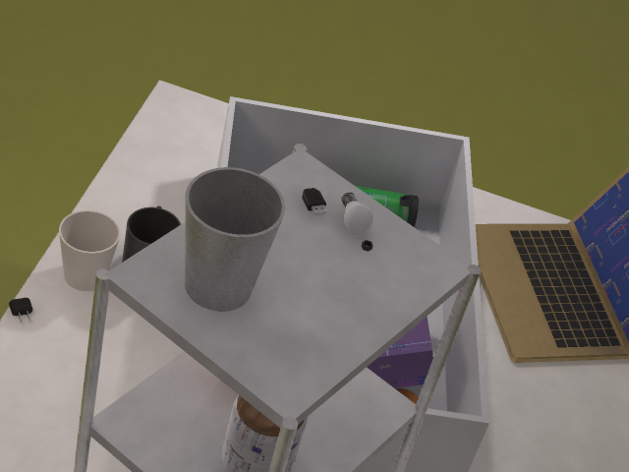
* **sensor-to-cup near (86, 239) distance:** 2.14 meters
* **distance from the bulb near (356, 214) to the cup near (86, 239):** 0.90 meters
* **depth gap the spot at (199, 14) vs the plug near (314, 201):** 2.38 meters
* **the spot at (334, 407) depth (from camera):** 1.47 meters
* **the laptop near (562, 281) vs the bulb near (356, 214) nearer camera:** The bulb
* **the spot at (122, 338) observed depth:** 2.07 meters
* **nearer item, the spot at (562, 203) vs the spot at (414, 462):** The spot at (414, 462)
